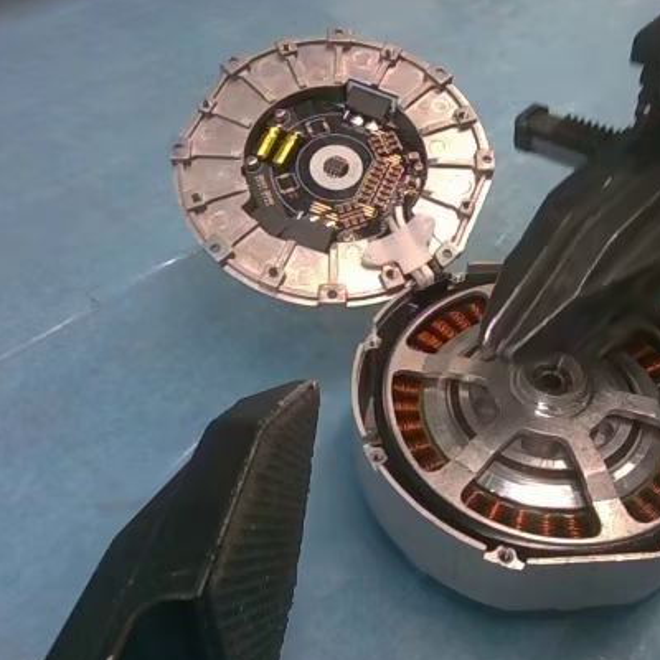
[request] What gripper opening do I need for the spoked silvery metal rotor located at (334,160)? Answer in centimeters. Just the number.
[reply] 8.1
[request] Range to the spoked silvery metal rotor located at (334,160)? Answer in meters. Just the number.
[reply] 0.187
